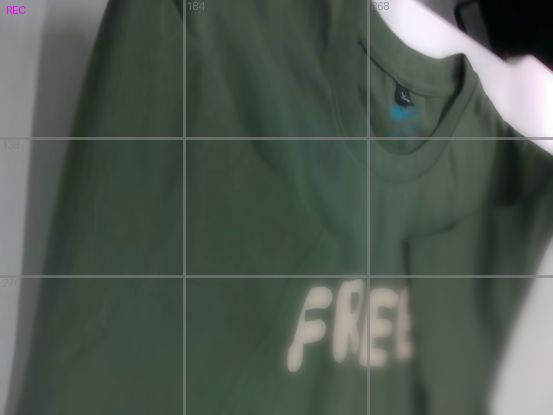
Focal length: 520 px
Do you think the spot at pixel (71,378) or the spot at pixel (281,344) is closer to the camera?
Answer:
Closer: the spot at pixel (71,378)
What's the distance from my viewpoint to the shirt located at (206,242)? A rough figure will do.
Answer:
0.25 m.
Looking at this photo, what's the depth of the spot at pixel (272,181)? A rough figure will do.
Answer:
Roughly 0.28 m from the viewpoint.
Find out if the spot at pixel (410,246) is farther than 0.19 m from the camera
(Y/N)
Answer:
Y
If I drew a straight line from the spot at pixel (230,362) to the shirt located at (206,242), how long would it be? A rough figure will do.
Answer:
0.07 m or so.
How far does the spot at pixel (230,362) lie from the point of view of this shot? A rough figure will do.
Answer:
The depth is 0.27 m.
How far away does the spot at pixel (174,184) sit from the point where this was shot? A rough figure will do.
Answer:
0.23 m or so.
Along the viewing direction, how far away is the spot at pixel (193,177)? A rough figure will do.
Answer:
About 0.24 m from the camera.
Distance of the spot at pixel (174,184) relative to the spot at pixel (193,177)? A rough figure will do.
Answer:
approx 0.01 m
